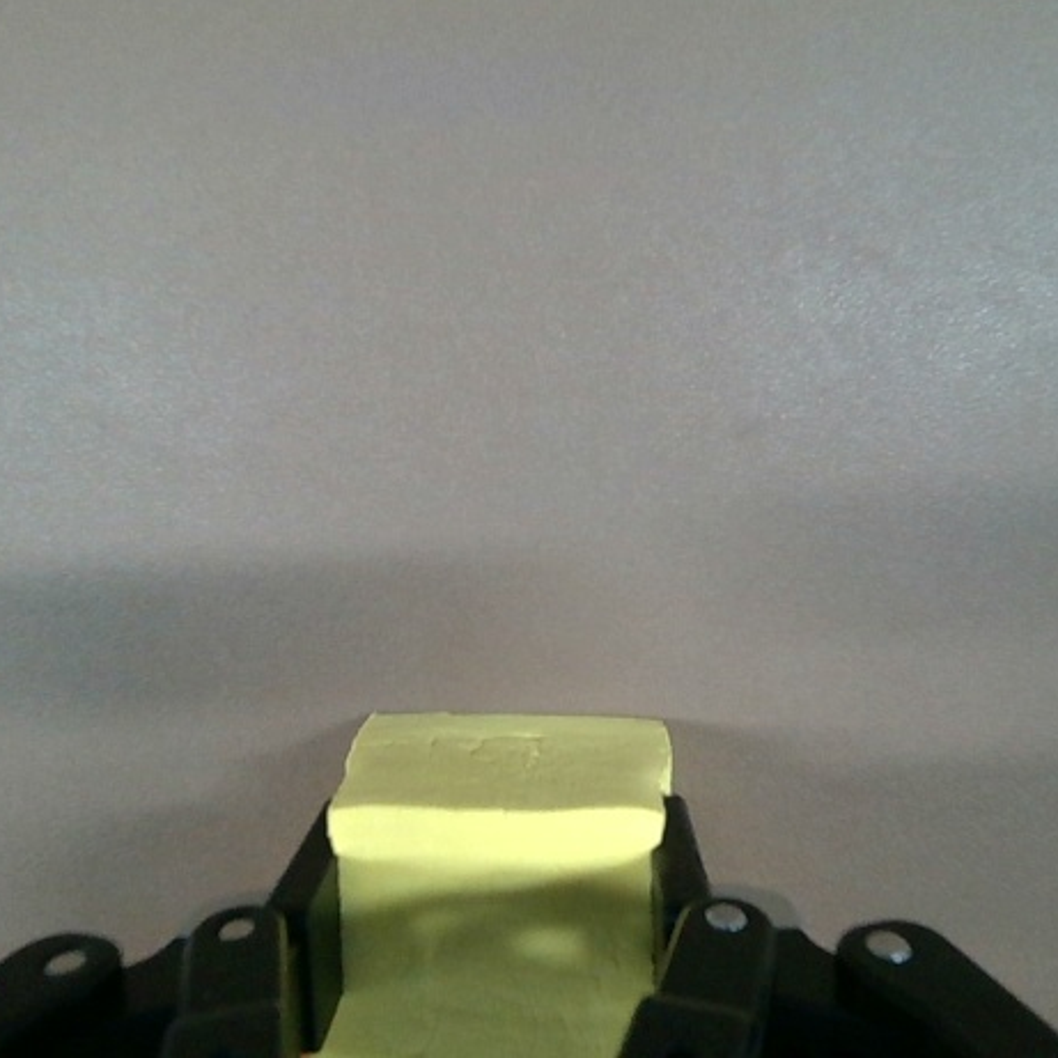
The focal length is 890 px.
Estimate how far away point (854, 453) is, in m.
0.185
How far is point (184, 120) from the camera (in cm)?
18.4
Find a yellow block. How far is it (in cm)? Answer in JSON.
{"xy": [494, 838], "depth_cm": 13.3}
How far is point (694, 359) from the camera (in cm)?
18.5
